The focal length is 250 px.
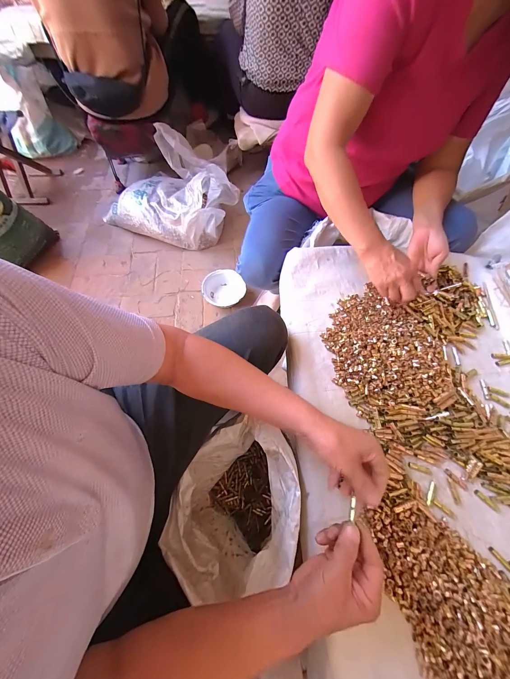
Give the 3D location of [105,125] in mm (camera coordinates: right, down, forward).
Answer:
(-594, -852, 998)

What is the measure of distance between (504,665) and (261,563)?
1.100ft

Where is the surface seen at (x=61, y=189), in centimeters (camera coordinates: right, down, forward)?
(-97.6, -75.6, 126.4)

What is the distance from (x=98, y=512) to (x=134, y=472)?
0.077m

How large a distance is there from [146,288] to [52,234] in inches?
19.57

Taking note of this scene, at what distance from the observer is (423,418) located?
46.3 centimetres

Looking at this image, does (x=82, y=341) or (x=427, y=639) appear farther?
(x=427, y=639)

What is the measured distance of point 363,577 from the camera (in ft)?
1.017

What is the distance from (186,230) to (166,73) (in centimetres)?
55.7

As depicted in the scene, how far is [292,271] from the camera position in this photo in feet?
1.978

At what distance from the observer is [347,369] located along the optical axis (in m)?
0.505

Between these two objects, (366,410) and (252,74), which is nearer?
(366,410)

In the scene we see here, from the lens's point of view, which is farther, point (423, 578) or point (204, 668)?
point (423, 578)

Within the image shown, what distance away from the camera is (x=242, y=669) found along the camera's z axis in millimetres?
278

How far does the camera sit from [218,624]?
30.7 centimetres

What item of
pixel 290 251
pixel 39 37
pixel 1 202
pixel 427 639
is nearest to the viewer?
pixel 427 639

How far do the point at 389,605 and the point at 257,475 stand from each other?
0.400 metres

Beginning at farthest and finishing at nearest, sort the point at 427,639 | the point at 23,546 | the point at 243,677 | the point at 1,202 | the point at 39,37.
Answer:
the point at 39,37, the point at 1,202, the point at 427,639, the point at 243,677, the point at 23,546

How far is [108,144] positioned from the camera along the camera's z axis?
111.2 cm

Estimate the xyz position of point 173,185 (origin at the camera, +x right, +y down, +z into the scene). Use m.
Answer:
(-0.357, -0.676, 1.100)

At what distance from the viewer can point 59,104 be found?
1304 millimetres

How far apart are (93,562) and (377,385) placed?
0.484 metres

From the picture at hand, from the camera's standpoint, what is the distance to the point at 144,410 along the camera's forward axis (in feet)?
1.455
